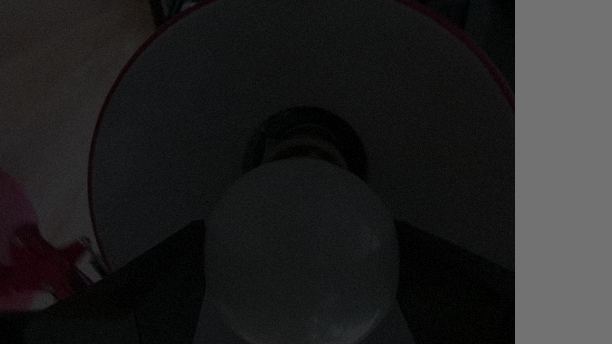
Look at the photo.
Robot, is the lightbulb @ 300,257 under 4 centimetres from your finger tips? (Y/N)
Y.
